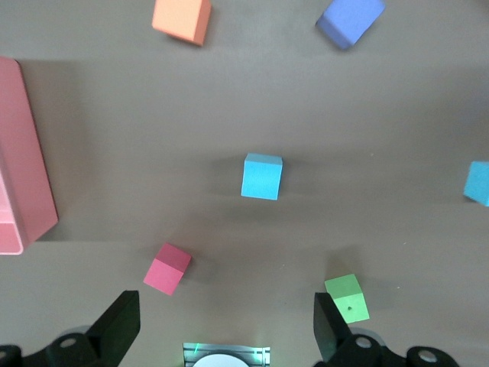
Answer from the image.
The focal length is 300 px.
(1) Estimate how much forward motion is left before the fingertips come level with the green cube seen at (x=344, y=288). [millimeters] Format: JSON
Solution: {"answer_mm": 372}
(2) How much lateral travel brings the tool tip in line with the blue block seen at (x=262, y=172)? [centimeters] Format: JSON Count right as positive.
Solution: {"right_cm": 3.4}
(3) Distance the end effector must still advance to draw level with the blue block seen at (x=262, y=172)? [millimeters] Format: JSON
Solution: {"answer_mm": 299}
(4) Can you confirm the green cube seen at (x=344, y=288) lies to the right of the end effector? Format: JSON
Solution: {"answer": true}
